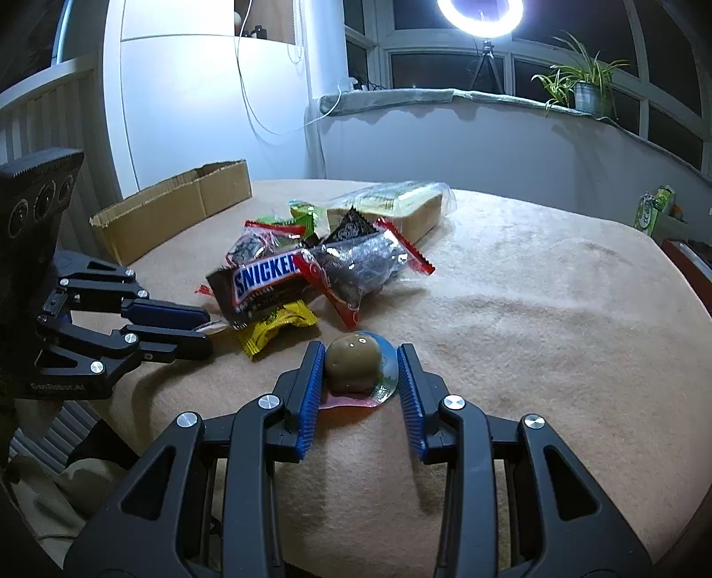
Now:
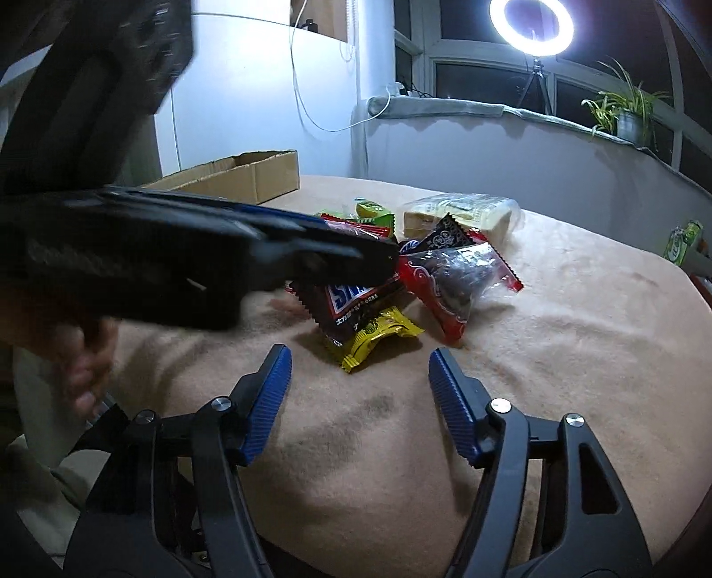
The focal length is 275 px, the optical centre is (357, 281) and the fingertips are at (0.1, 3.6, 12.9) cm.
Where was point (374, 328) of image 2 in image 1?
[272, 320]
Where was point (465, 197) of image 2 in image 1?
[394, 186]
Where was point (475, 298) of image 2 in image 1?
[368, 285]
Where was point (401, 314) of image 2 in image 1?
[305, 306]
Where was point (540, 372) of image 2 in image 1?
[442, 355]
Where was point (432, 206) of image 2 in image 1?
[350, 200]
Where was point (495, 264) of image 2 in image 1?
[392, 250]
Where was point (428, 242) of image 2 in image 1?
[334, 236]
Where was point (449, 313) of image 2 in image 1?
[341, 302]
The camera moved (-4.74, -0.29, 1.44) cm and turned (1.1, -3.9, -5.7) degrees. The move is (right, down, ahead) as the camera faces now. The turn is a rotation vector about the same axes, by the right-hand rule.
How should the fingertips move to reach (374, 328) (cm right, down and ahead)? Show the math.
In image 1: (272, 320)
Lens distortion: small
Corrected for the turn = (272, 320) rotated by (-1.1, 3.9, 5.7) degrees = (288, 317)
Disparity in x = 288 - 374 = -86 px
Pixels from centre = 288 - 357 = -69 px
Depth = (focal length * move right - pixels from centre * move ahead) / disparity = (275 * (-4.74) - (-69) * 1.44) / (-86) = (-1303.5 - (-99.36)) / (-86) = -1204.14 / (-86) = 14.0 cm
Right of the camera = (x - centre x) * depth / focal length = (374 - 357) * 14.0 / 275 = 0.9 cm
Down from the camera = (y - centre y) * depth / focal length = (328 - 281) * 14.0 / 275 = 2.4 cm
Offset = (right, down, depth) - fingertips = (0.9, 2.4, 14.0) - (0.1, 3.6, 12.9) = (0.8, -1.2, 1.1) cm
Between the fingers? maybe
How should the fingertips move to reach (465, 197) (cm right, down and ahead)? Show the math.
In image 1: (394, 186)
Lens distortion: too large to triangulate
Depth ≈ 26.0 cm
Right of the camera ≈ 11.2 cm
Down from the camera ≈ -8.7 cm
Offset = (right, down, depth) - fingertips = (11.2, -8.7, 26.0) - (0.1, 3.6, 12.9) = (11.1, -12.3, 13.1) cm
Between the fingers? no
